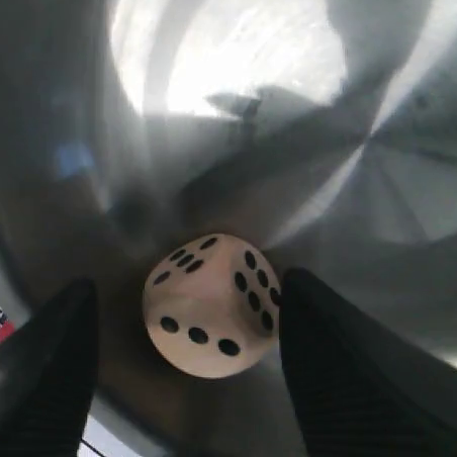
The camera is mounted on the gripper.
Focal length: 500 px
Can I get the width of the die?
A: 2 centimeters
B: 8 centimeters
C: 4 centimeters
Answer:
C
How far does the die lie from the point of view of this shot?
A: 21 centimeters
B: 12 centimeters
C: 7 centimeters
Answer:
B
